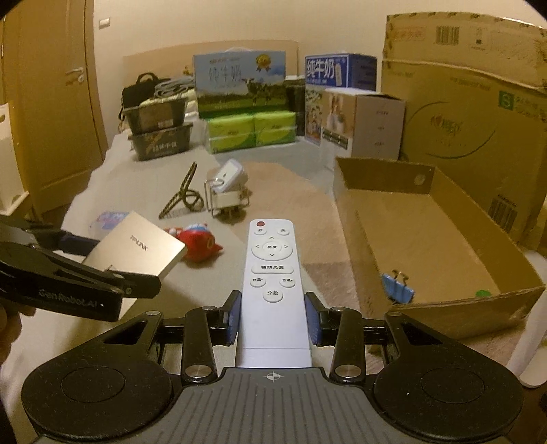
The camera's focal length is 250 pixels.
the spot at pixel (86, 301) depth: 0.100m
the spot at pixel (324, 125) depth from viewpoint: 0.522m
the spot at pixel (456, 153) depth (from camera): 0.354m
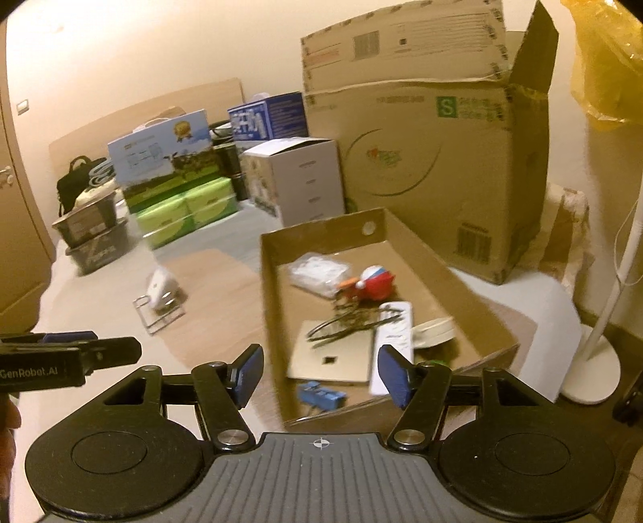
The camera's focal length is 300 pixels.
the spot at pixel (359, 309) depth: 0.356m
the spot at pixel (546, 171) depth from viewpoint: 0.407m
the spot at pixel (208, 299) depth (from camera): 0.453m
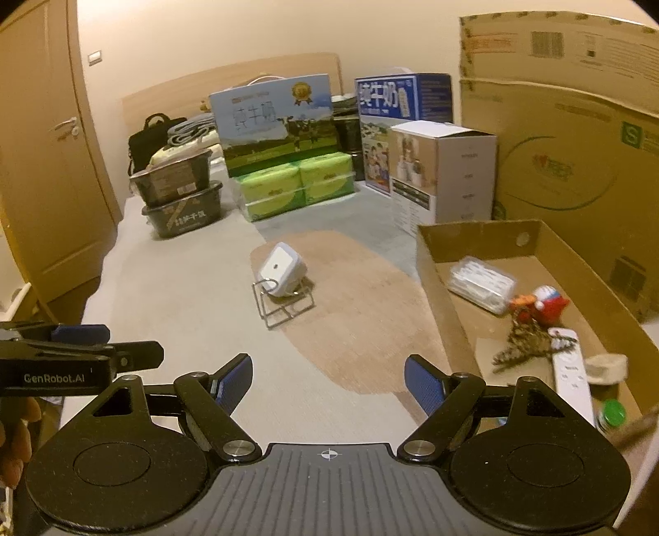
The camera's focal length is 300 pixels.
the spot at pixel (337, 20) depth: 1.371m
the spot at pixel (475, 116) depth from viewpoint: 0.416m
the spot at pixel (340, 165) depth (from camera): 0.657m
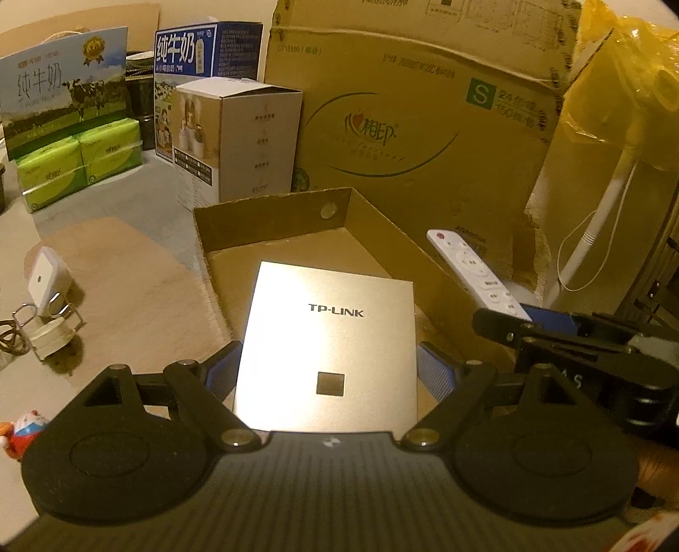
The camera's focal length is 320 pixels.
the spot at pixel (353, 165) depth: 0.394m
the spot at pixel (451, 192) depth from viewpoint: 0.338m
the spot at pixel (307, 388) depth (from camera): 0.128m
